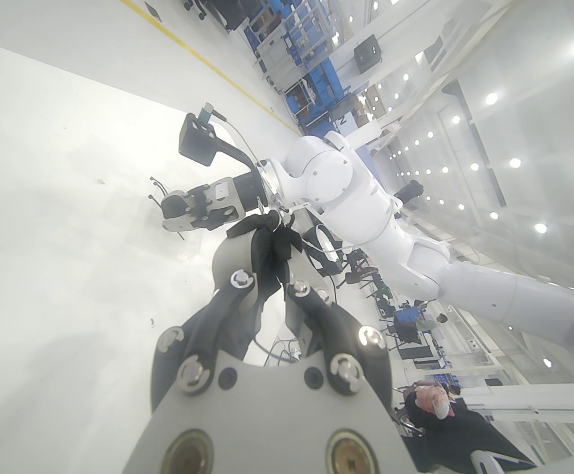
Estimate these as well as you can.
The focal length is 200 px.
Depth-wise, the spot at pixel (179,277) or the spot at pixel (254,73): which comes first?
spot at pixel (179,277)
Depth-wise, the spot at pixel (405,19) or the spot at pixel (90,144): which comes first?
spot at pixel (90,144)
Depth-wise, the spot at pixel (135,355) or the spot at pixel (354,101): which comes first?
spot at pixel (135,355)
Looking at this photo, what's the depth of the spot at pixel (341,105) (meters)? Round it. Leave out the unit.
5.0
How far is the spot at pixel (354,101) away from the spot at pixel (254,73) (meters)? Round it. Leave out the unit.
2.6
